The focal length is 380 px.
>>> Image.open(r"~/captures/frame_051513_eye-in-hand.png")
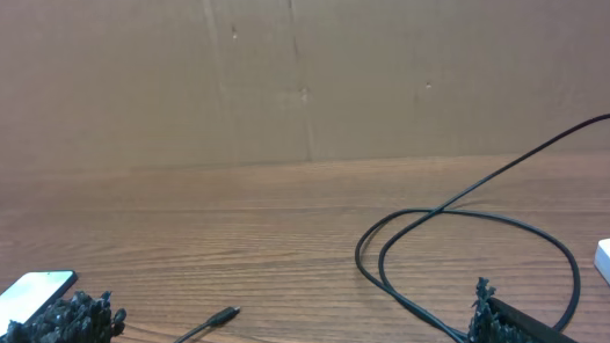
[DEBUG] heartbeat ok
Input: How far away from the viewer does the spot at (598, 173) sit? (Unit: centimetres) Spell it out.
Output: Forty-nine centimetres
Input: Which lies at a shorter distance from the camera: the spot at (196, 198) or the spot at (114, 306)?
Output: The spot at (114, 306)
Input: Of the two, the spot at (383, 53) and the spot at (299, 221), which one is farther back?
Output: The spot at (383, 53)
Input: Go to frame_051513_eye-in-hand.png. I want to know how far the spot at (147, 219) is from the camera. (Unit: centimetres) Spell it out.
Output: Fifty-five centimetres
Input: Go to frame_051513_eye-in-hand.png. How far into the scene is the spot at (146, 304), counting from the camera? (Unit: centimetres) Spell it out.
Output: Thirty-eight centimetres
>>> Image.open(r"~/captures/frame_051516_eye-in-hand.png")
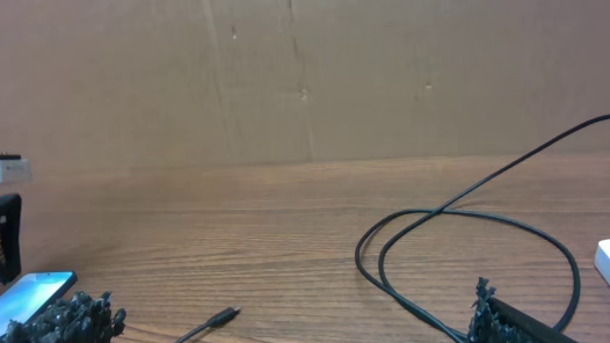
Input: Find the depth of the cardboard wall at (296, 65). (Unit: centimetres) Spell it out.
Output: Sixty centimetres
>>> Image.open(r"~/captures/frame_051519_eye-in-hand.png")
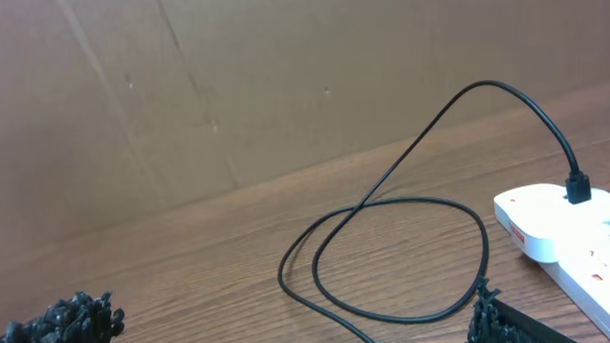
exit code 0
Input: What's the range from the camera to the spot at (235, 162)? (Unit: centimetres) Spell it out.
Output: Sixty-four centimetres
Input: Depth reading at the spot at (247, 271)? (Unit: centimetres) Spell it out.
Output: Forty-four centimetres
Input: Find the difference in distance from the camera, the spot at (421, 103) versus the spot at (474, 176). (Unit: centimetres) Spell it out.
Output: Fourteen centimetres
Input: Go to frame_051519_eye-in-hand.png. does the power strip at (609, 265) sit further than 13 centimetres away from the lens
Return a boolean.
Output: True
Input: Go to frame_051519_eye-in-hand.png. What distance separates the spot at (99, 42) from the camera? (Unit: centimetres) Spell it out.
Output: Fifty-seven centimetres
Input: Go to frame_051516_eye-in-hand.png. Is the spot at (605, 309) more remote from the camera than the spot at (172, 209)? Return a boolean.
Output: False
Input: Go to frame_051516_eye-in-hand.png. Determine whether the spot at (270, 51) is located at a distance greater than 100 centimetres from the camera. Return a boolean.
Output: False
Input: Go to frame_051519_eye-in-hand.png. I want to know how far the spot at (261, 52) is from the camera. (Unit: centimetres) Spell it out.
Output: Fifty-seven centimetres
